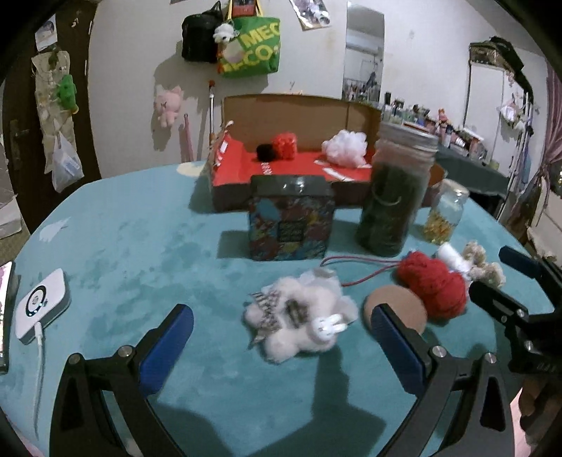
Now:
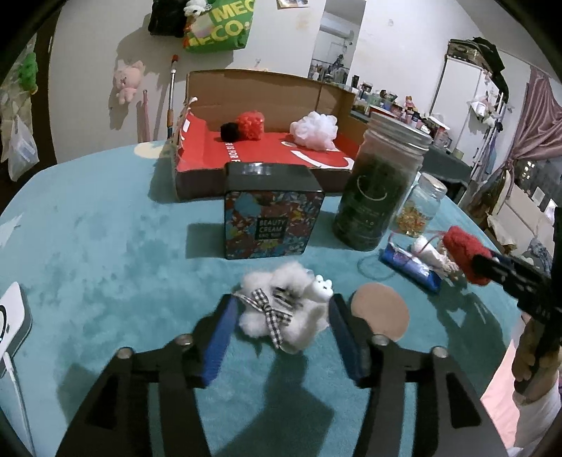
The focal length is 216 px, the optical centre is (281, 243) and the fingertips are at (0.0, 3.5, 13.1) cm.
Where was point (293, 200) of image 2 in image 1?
[308, 204]
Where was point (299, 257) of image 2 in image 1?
[321, 261]
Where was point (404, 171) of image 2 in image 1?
[415, 174]
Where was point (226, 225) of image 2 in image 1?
[250, 227]
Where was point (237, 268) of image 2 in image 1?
[262, 267]
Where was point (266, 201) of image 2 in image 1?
[283, 205]
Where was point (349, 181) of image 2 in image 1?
[368, 191]
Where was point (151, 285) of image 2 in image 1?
[183, 277]
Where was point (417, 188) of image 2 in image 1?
[442, 196]
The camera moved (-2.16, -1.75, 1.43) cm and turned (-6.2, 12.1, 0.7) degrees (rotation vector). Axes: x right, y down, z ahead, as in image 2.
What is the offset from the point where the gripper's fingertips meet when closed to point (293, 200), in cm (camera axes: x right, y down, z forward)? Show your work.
In image 1: (308, 204)
Lens distortion: small
Without the rotation = (308, 204) rotated by (6.2, -12.1, -0.7) degrees = (262, 179)
Parallax in x = 262 − 293 = -31 px
Pixels from centre = 262 − 281 = -19 px
Depth = (focal length × move right − pixels from centre × move ahead) ÷ parallax = (216 × (-2.16) − (-19) × 1.43) ÷ (-31) = (-466.56 − (-27.17)) ÷ (-31) = -439.39 ÷ (-31) = 14.2 cm
Right of the camera = (x − centre x) × depth ÷ focal length = (293 − 281) × 14.2 ÷ 216 = 0.8 cm
Down from the camera = (y − centre y) × depth ÷ focal length = (200 − 243) × 14.2 ÷ 216 = -2.8 cm
Offset = (right, down, depth) − fingertips = (0.8, -2.8, 14.2) − (0.0, 3.5, 13.1) = (0.8, -6.3, 1.1) cm
Would the fingertips close on that exact spot? no
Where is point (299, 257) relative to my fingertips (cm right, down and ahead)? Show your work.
In image 1: (321, 261)
Lens distortion: small
Without the rotation = (321, 261) rotated by (6.2, -12.1, -0.7) degrees = (275, 237)
Parallax in x = 275 − 299 = -24 px
Pixels from centre = 275 − 281 = -6 px
Depth = (focal length × move right − pixels from centre × move ahead) ÷ parallax = (216 × (-2.16) − (-6) × 1.43) ÷ (-24) = (-466.56 − (-8.58)) ÷ (-24) = -457.98 ÷ (-24) = 19.1 cm
Right of the camera = (x − centre x) × depth ÷ focal length = (299 − 281) × 19.1 ÷ 216 = 1.6 cm
Down from the camera = (y − centre y) × depth ÷ focal length = (257 − 243) × 19.1 ÷ 216 = 1.2 cm
Offset = (right, down, depth) − fingertips = (1.6, 1.2, 19.1) − (0.0, 3.5, 13.1) = (1.6, -2.3, 6.0) cm
Would the fingertips close on that exact spot? no
